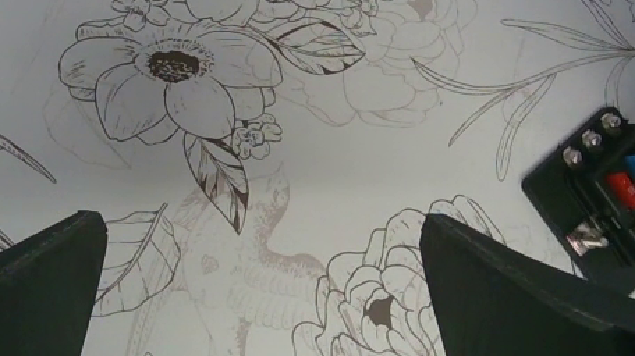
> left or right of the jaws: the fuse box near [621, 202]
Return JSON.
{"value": "right"}
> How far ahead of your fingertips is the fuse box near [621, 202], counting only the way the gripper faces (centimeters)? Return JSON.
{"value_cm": 7.3}
